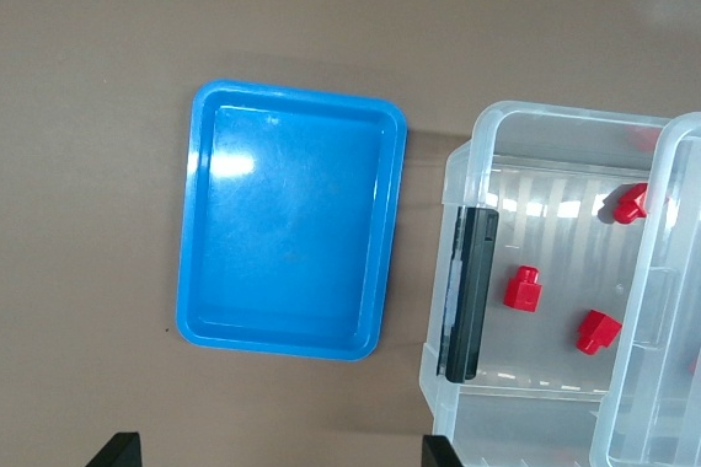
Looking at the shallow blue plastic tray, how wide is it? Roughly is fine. 264 mm.
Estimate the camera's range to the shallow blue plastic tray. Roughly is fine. 617 mm.
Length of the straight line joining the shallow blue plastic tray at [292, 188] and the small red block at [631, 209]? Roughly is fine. 438 mm.
